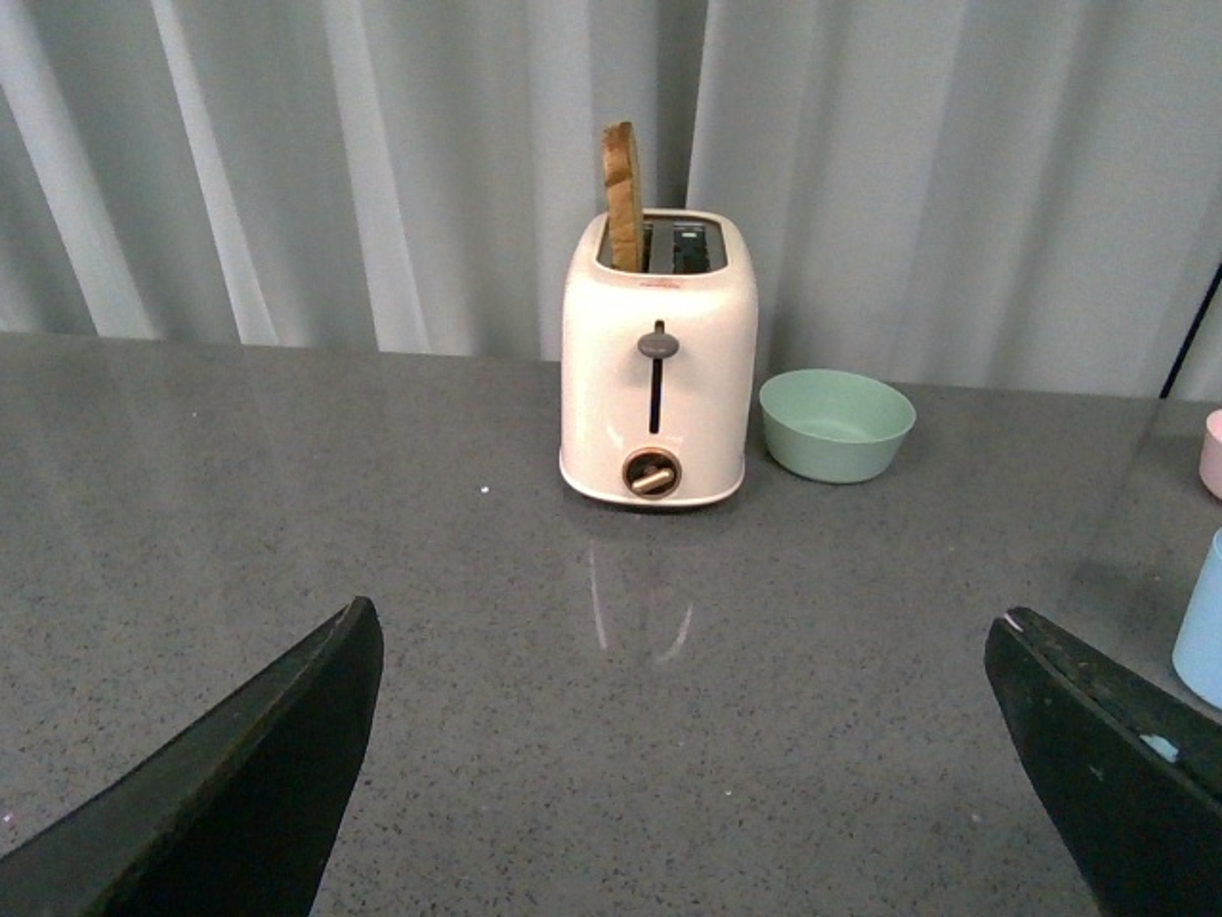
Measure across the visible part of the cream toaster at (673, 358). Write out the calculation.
Actual span ≈ 12.5 cm
Endpoints: (561, 353), (753, 362)
Span in pixels = √((753 - 561)² + (362 - 353)²) = 192 px
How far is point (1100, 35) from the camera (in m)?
0.58
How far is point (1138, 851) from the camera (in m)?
0.07
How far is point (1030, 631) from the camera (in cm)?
9.2
